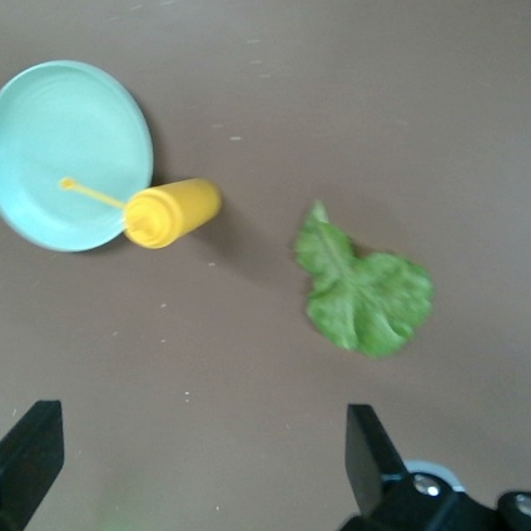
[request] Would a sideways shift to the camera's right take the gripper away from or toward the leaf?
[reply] toward
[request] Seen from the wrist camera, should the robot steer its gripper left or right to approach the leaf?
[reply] right
